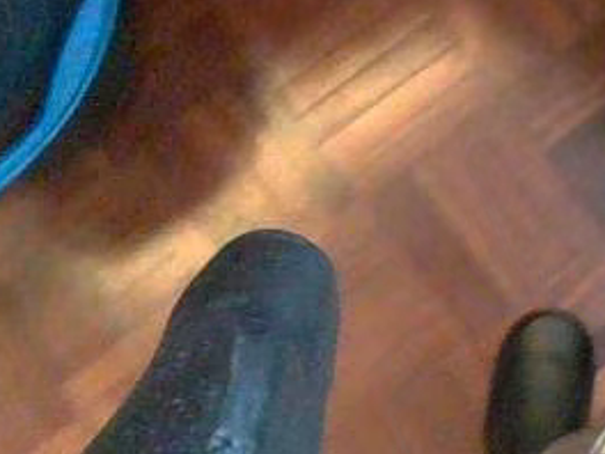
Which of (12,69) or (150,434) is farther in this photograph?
(12,69)

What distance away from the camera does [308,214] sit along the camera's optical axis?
0.682 metres

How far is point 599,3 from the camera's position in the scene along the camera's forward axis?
65.5cm

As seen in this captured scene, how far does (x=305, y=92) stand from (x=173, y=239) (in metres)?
0.142

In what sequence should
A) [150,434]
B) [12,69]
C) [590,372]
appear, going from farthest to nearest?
1. [590,372]
2. [12,69]
3. [150,434]

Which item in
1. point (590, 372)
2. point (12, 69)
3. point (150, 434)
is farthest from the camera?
point (590, 372)

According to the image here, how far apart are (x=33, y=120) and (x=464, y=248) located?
296 millimetres

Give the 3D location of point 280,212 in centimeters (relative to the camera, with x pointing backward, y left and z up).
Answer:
(-68.5, 1.4, 1.1)

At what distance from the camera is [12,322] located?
0.715 metres

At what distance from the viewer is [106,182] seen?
70.6 centimetres

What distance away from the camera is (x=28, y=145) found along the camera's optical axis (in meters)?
0.533

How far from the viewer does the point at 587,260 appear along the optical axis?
0.650 m

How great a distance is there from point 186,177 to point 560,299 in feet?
0.929

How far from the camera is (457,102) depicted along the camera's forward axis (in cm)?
66.8

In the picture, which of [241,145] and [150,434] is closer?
[150,434]

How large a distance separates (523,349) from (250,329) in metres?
0.598

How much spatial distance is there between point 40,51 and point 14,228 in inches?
9.24

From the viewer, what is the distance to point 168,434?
66mm

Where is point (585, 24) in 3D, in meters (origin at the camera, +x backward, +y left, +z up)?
(-0.656, -0.205, 0.149)

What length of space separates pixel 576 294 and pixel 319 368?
599 mm

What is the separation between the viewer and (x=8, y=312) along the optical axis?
71.6 cm

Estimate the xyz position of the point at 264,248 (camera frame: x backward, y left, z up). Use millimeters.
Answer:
(-95, 3, -2)
